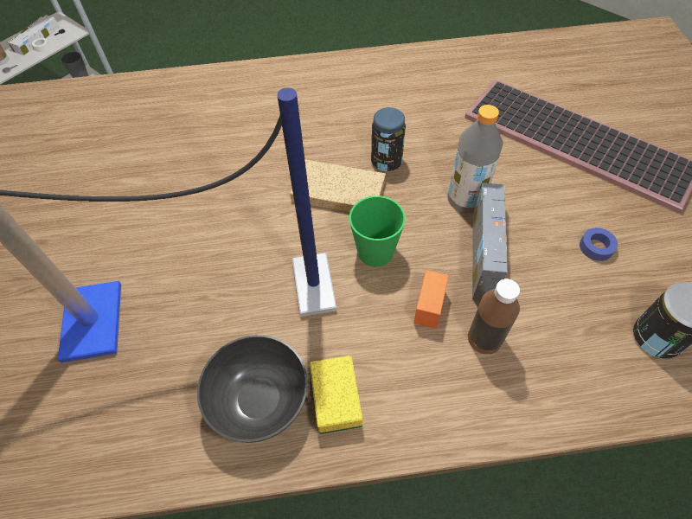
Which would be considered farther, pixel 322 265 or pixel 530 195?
pixel 530 195

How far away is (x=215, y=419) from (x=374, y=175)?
510 mm

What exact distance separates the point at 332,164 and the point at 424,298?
0.339 meters

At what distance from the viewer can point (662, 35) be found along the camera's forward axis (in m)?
1.238

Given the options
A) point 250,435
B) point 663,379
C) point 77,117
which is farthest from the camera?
point 77,117

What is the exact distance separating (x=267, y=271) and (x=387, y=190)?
27.4cm

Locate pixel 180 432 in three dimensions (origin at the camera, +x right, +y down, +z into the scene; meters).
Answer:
(-0.237, 0.247, 0.765)

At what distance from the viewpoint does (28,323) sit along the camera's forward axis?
86.5 cm

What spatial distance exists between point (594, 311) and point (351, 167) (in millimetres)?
500

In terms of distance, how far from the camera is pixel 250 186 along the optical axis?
1.014 m

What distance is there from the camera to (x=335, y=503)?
1438 millimetres

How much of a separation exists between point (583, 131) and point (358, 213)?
510 millimetres

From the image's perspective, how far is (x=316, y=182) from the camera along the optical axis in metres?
0.986

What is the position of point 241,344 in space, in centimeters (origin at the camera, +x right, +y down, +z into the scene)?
(-15.4, 12.6, 78.9)

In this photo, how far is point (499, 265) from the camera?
79.9 centimetres

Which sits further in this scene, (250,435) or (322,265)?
(322,265)

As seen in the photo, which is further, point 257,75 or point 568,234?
point 257,75

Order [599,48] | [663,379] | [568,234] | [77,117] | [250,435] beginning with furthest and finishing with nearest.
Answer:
[599,48]
[77,117]
[568,234]
[663,379]
[250,435]

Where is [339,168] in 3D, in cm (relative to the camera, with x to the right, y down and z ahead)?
(-1.2, -17.1, 100.4)

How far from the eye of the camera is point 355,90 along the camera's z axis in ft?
3.794

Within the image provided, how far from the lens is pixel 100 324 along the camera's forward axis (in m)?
0.844

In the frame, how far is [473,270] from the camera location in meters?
0.888

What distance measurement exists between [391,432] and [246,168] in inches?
16.37
